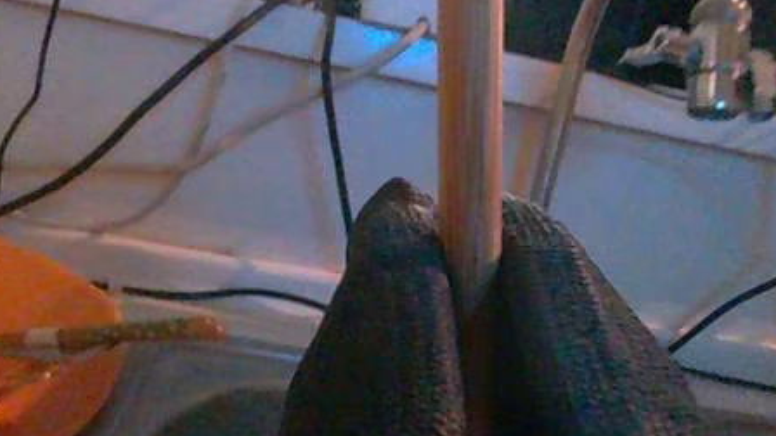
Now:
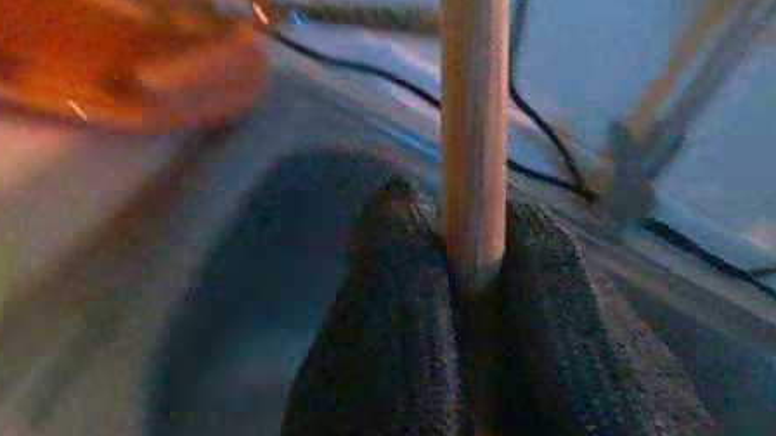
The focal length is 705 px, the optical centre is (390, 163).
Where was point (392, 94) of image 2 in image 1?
[267, 307]
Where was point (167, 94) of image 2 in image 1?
[20, 425]
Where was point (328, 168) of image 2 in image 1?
[209, 419]
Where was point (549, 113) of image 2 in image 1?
hidden
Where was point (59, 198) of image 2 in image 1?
out of view
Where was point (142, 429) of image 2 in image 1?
out of view
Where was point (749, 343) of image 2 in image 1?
hidden
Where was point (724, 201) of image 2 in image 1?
hidden
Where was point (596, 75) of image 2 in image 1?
hidden
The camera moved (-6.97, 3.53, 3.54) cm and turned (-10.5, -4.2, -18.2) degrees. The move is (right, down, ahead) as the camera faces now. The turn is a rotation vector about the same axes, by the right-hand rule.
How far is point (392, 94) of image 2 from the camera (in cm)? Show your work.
Match in image 1: (267, 307)
Lens distortion: small
With the camera's turn undone = (267, 307) rotated by (10.5, 4.2, 18.2) degrees = (303, 141)
Disparity in x = 303 - 392 = -89 px
Pixels from centre = 303 - 390 = -87 px
Depth = (focal length * move right - pixels from centre * move ahead) / disparity = (705 * (-6.97) - (-87) * 3.54) / (-89) = (-4913.85 - (-307.98)) / (-89) = -4605.87 / (-89) = 51.8 cm
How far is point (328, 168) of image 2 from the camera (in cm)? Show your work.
Match in image 1: (209, 419)
Lens distortion: small
With the camera's turn undone = (209, 419) rotated by (10.5, 4.2, 18.2) degrees = (222, 223)
Disparity in x = 222 - 328 = -106 px
Pixels from centre = 222 - 390 = -168 px
Depth = (focal length * move right - pixels from centre * move ahead) / disparity = (705 * (-6.97) - (-168) * 3.54) / (-106) = (-4913.85 - (-594.72)) / (-106) = -4319.13 / (-106) = 40.7 cm
